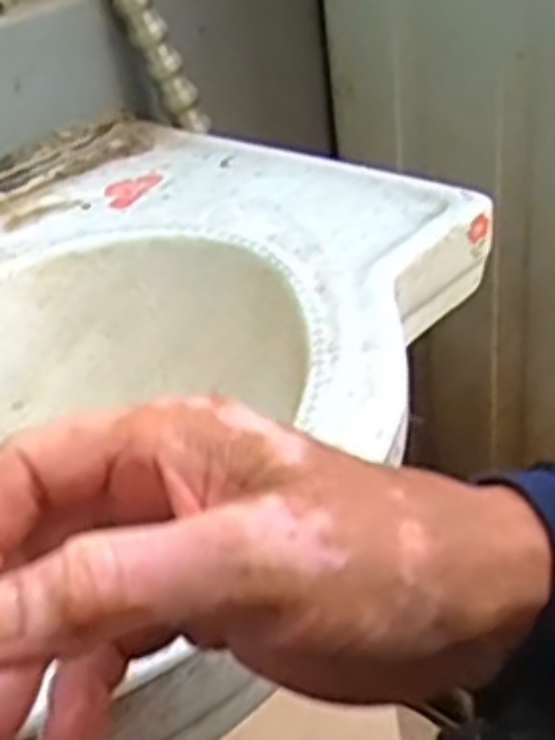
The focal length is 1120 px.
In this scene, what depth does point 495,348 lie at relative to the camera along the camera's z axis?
107.3cm

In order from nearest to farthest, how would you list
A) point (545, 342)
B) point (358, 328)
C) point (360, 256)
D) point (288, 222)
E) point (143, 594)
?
point (143, 594), point (358, 328), point (360, 256), point (288, 222), point (545, 342)

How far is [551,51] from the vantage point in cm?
84.6

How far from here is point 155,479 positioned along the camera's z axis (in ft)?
0.981

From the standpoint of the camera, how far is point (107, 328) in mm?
738

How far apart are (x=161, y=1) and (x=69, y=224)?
0.794 ft

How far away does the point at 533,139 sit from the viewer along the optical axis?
36.38 inches

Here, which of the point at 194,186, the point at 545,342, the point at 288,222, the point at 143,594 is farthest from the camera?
the point at 545,342

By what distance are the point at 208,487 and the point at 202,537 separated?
0.082 ft

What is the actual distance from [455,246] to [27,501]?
15.69 inches

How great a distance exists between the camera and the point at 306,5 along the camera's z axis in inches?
39.82

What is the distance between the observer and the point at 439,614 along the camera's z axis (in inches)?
11.32

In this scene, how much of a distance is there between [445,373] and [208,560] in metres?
0.904

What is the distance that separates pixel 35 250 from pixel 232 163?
0.155 meters

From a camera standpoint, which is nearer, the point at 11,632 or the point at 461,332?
the point at 11,632

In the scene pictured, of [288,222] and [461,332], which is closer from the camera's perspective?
[288,222]

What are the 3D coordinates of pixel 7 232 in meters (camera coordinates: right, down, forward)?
(-0.178, -0.091, 0.742)

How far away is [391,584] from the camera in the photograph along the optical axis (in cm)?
28.1

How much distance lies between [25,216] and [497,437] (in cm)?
55.5

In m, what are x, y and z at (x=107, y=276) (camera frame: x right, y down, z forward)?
(-0.109, -0.060, 0.720)

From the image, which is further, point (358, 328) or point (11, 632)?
point (358, 328)

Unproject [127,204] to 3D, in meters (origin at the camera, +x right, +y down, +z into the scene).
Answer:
(-0.103, -0.114, 0.767)

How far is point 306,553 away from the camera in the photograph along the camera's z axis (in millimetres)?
273
